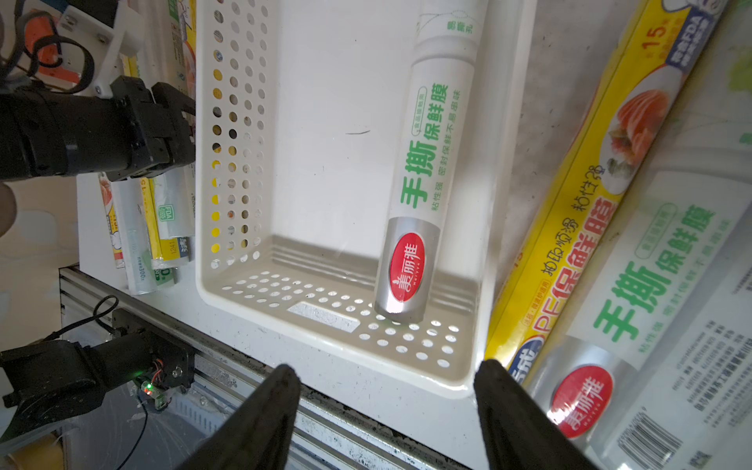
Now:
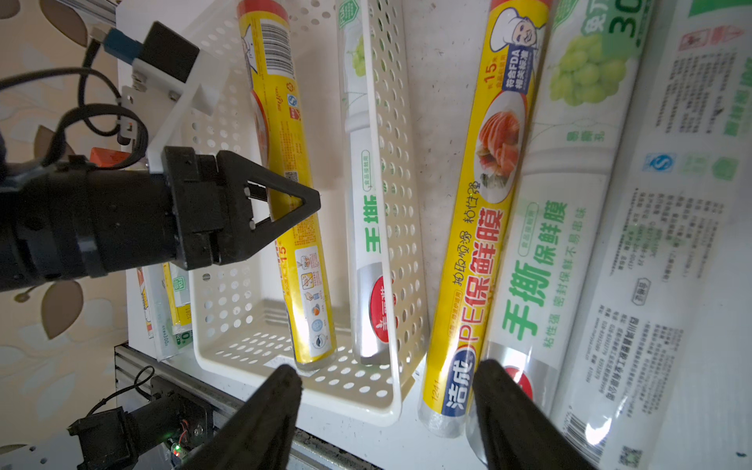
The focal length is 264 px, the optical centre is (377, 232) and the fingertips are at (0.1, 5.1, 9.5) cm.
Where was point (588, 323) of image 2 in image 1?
[686, 335]
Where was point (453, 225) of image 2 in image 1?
[554, 208]
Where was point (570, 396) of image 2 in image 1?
[645, 398]
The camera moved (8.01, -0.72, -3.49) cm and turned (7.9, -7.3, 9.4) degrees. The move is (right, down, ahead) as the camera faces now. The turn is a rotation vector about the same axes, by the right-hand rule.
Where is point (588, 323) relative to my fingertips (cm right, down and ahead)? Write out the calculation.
In image 1: (686, 335)
Lens distortion: small
Corrected for the turn = (686, 335) rotated by (-7.9, 7.3, -9.4) degrees = (825, 335)
Disparity in x = 825 - 588 = 237 px
Pixels from centre = 825 - 377 = 448 px
Depth = (focal length · move right - pixels from centre · move ahead) / disparity = (264 · 8.01 - 448 · (-3.49)) / 237 = (2114.64 - (-1563.52)) / 237 = 3678.16 / 237 = 15.5 cm
Right of the camera ≈ 12.4 cm
Down from the camera ≈ 5.0 cm
Offset = (right, down, depth) - fingertips = (12.4, 5.0, 15.5) - (0.1, 5.1, 9.5) = (12.3, -0.1, 6.0) cm
Between the fingers? no
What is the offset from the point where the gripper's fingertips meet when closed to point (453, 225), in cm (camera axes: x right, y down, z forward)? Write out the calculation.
In image 1: (554, 208)
Lens distortion: small
Corrected for the turn = (554, 208) rotated by (-7.9, 7.3, -9.4) degrees = (601, 210)
Disparity in x = 601 - 453 = 148 px
Pixels from centre = 601 - 377 = 224 px
Depth = (focal length · move right - pixels from centre · move ahead) / disparity = (264 · 8.01 - 224 · (-3.49)) / 148 = (2114.64 - (-781.76)) / 148 = 2896.4 / 148 = 19.6 cm
Right of the camera = (x - centre x) · depth / focal length = (453 - 377) · 19.6 / 264 = 5.6 cm
Down from the camera = (y - centre y) · depth / focal length = (225 - 232) · 19.6 / 264 = -0.5 cm
Offset = (right, down, depth) - fingertips = (5.6, -0.5, 19.6) - (0.1, 5.1, 9.5) = (5.5, -5.6, 10.1) cm
Between the fingers? no
